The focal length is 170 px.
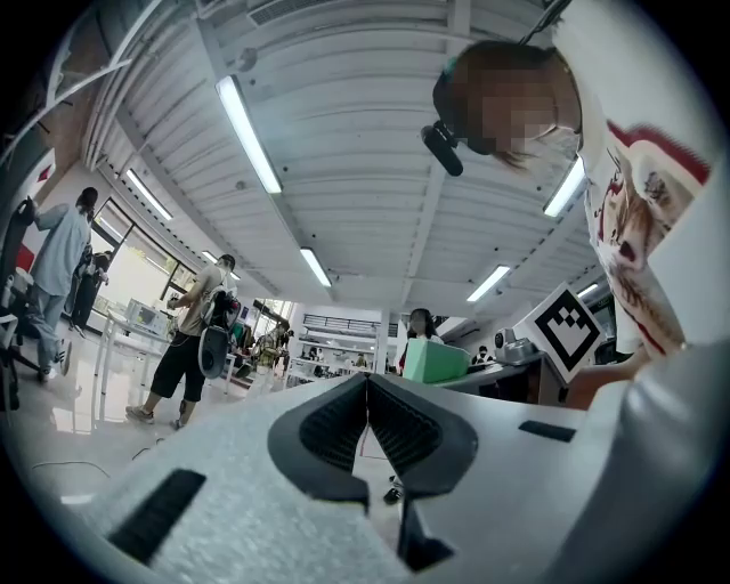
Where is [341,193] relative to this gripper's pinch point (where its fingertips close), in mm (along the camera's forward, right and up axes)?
(1865, -297, 1266)

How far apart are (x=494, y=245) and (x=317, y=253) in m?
3.082

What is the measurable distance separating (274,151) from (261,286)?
12.806 ft

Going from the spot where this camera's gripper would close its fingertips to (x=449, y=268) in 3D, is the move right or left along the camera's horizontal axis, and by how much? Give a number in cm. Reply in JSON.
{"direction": "right", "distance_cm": 160.5}

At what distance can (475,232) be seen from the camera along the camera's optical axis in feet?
7.175

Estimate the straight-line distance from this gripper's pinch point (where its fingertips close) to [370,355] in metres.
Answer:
4.079

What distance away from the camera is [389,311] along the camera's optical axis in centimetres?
458.2

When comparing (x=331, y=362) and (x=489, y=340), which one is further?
(x=489, y=340)

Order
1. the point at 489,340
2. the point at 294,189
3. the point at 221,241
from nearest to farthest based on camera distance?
the point at 294,189, the point at 221,241, the point at 489,340

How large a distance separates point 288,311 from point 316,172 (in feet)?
14.917

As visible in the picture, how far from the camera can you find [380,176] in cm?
172.1

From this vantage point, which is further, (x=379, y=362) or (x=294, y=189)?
(x=379, y=362)

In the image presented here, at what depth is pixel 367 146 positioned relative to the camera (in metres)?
1.430

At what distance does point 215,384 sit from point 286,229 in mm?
3559

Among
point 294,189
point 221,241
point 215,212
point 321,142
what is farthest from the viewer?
point 221,241

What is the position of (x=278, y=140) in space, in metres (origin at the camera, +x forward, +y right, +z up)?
(1.378, -0.917, 1.599)

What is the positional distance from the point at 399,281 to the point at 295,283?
2729 millimetres

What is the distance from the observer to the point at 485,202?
1733 mm

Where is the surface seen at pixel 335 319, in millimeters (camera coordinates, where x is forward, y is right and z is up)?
(4737, -808, -841)

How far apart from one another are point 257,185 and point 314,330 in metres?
3.340

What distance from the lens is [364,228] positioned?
2.488m

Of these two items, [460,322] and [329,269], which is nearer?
[329,269]

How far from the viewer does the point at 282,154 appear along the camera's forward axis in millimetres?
1523

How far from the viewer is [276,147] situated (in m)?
1.445

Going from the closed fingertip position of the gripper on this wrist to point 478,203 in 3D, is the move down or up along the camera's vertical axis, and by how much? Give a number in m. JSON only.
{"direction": "up", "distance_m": 1.129}

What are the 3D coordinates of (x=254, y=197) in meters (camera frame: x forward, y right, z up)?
(2.077, -1.596, 1.344)

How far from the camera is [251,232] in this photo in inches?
108.67
